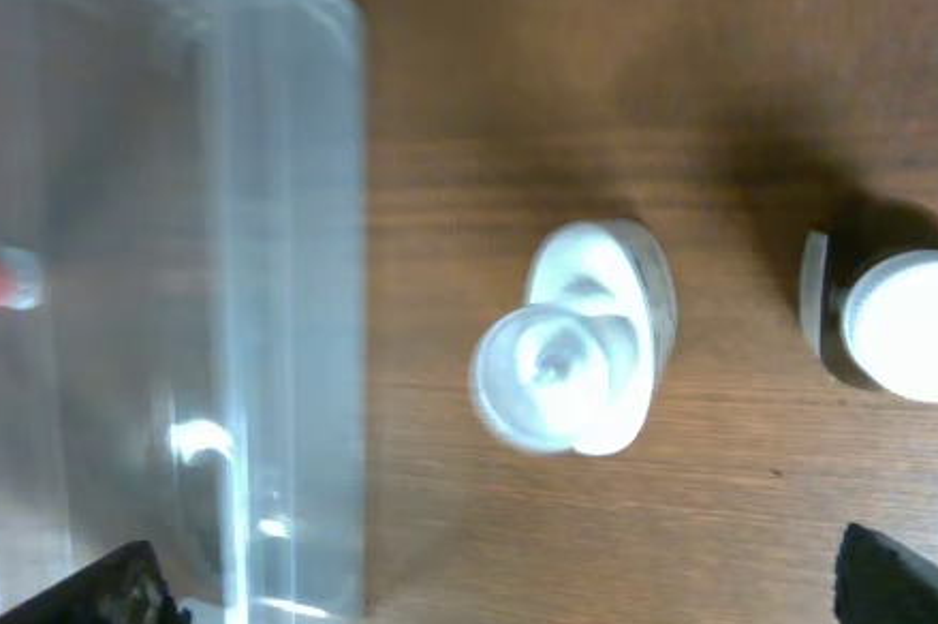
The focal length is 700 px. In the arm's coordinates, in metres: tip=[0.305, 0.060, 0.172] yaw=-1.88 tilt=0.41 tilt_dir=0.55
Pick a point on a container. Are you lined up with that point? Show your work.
Container: pixel (139, 71)
Going straight down, the gripper lands at: (552, 455)
Offset right in the image ~ -0.236 m
Offset up in the image ~ 0.117 m
Image right, in the arm's axes = (cos(yaw), sin(yaw)) = (cos(-1.88), sin(-1.88)) = (-0.304, -0.953)
Image up, in the arm's axes = (-sin(yaw), cos(yaw)) = (0.953, -0.304)
Move = offset right * image right + offset up * image up = -0.236 * (-0.304, -0.953) + 0.117 * (0.953, -0.304) = (0.183, 0.189) m
Target = tip + move = (0.305, 0.060) + (0.183, 0.189) = (0.488, 0.249) m
Distance to move = sqrt(0.183**2 + 0.189**2) = 0.263 m
Lined up (within 0.02 m)? 0.263 >= 0.02, so no
